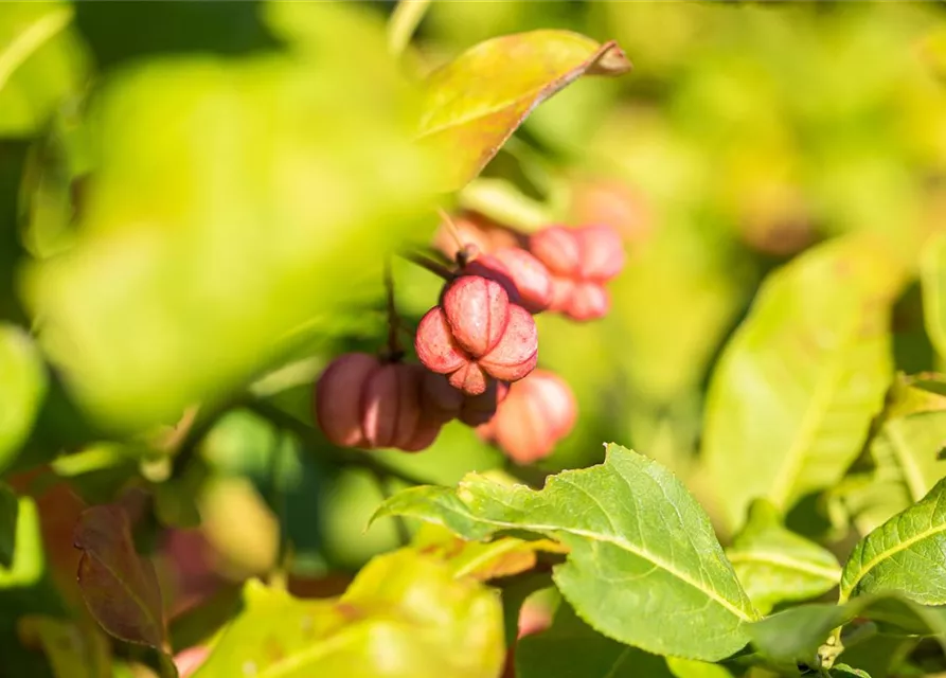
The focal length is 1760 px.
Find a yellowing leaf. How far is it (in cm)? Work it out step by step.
Pixel: (801, 377)
Edge pixels: (731, 525), (864, 242)
Span in pixels = √((864 − 731)² + (525 − 242)²) = 313 px
Actual span ≈ 4.1 cm
Depth = focal length × actual span ÷ span in pixels = 1760 × 4.1 ÷ 313 = 23.1 cm
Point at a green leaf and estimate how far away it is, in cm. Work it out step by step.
Pixel: (613, 549)
Edge pixels: (404, 492), (753, 612)
Span in pixels = √((753 − 404)² + (612 − 492)²) = 369 px
Actual span ≈ 3.6 cm
Depth = focal length × actual span ÷ span in pixels = 1760 × 3.6 ÷ 369 = 17.2 cm
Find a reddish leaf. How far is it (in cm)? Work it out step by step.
Pixel: (503, 92)
Edge pixels: (425, 141), (611, 41)
Span in pixels = √((611 − 425)² + (141 − 41)²) = 211 px
Actual span ≈ 2.2 cm
Depth = focal length × actual span ÷ span in pixels = 1760 × 2.2 ÷ 211 = 18.4 cm
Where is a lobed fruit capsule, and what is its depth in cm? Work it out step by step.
Pixel: (373, 404)
Edge pixels: (316, 385), (439, 427)
Span in pixels = √((439 − 316)² + (427 − 385)²) = 130 px
Actual span ≈ 1.4 cm
Depth = focal length × actual span ÷ span in pixels = 1760 × 1.4 ÷ 130 = 19.0 cm
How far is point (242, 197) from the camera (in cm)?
13.3
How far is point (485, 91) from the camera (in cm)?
18.0
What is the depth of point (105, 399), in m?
0.13
